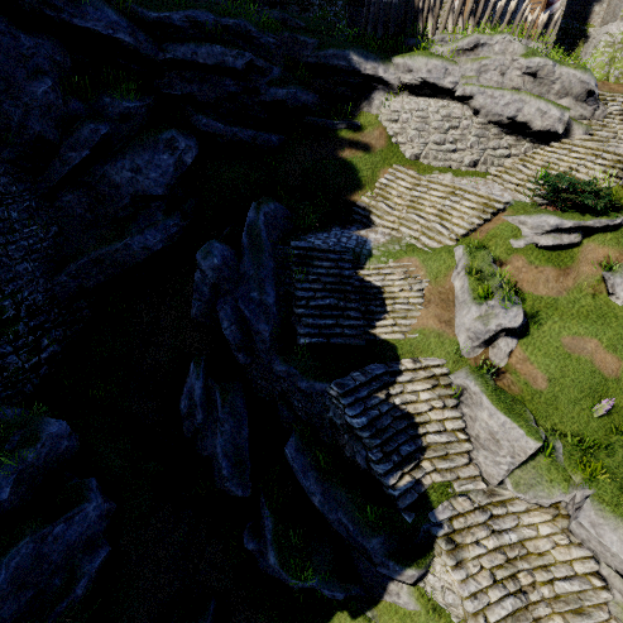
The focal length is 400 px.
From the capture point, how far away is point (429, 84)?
710 inches

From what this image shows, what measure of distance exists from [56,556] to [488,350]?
1298 cm

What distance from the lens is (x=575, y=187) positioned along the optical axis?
1387cm

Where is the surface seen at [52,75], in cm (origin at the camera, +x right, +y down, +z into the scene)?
(-741, -675, 1223)

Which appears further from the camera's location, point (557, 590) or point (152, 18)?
point (152, 18)

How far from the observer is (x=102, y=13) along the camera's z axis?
1259 cm

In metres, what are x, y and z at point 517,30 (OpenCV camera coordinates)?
(9.79, -13.21, 19.59)

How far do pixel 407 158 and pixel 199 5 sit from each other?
10.1 m

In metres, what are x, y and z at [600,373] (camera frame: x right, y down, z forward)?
(9.00, 1.94, 12.20)

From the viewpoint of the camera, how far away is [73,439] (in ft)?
37.7

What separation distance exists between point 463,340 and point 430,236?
4.62 m

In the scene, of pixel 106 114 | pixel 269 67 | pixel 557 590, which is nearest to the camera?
pixel 557 590

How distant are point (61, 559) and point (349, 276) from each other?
1131cm

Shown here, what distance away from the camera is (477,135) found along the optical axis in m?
18.5

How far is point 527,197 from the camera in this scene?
627 inches

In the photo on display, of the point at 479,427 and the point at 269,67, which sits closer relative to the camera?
the point at 479,427

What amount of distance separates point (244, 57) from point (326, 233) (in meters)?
6.64

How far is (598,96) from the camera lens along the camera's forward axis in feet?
59.3

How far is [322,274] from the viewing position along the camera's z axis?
14159 millimetres

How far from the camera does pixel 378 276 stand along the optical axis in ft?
47.4

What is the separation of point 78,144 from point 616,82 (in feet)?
87.9

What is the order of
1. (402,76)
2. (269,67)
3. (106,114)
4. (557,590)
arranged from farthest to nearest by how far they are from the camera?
(402,76), (269,67), (106,114), (557,590)

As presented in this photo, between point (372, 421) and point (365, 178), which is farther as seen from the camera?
point (365, 178)
